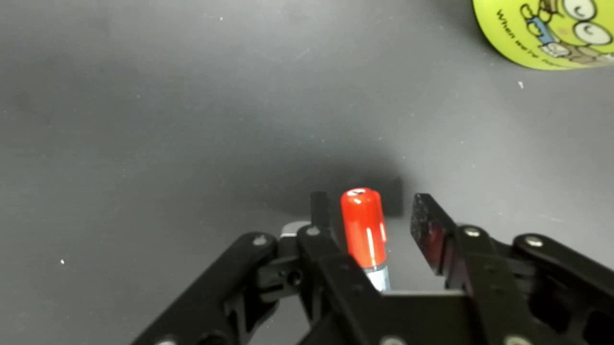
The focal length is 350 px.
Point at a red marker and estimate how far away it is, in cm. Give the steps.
Pixel: (361, 200)
Edges: (347, 243), (386, 236)
Span in the image = √((386 - 347)² + (243 - 236)²) = 40 px
Actual span ≈ 1.9 cm
Depth = focal length × actual span / span in the image = 350 × 1.9 / 40 = 16.6 cm
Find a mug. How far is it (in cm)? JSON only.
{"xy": [550, 34], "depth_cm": 12.5}
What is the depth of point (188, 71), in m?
0.164
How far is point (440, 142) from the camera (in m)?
0.174
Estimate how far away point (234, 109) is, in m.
0.168
